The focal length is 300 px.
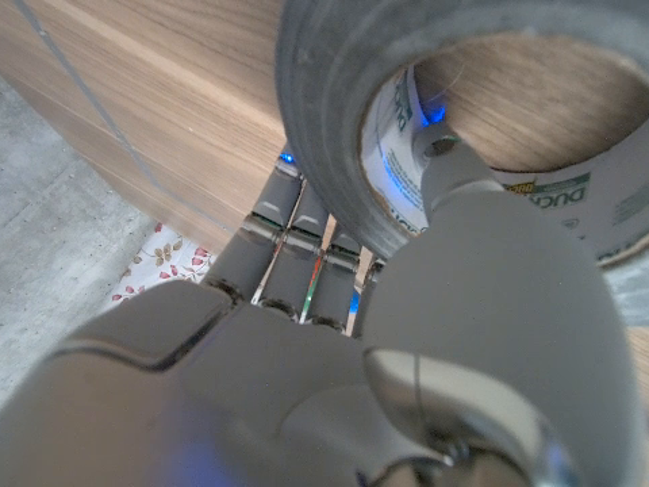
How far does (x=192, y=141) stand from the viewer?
26.5 centimetres

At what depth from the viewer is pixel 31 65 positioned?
1.115 feet

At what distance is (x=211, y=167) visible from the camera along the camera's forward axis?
11.28 inches

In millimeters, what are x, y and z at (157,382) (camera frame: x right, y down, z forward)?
(-30, 23, 54)

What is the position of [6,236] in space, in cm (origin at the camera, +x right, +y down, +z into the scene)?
(-52.1, -1.0, 52.1)

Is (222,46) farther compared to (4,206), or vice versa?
(4,206)

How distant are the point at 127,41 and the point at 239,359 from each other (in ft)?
0.75

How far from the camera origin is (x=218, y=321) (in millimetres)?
68

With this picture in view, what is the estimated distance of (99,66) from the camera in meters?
0.25

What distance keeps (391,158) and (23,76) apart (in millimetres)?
498

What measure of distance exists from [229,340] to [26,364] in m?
0.87

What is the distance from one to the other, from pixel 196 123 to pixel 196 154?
0.171 feet

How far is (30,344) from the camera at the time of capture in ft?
2.11

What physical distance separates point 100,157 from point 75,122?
0.290ft

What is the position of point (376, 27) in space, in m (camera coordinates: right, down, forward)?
(0.011, -0.041, 0.063)

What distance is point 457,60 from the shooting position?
0.330 ft

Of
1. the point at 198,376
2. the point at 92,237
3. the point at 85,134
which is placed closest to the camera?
the point at 198,376

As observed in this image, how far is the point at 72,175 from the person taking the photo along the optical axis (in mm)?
571

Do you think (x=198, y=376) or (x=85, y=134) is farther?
(x=85, y=134)

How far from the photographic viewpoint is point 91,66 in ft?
0.86

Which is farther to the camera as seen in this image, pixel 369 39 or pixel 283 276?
pixel 283 276

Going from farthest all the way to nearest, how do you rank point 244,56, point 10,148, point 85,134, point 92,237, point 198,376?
point 92,237, point 10,148, point 85,134, point 244,56, point 198,376
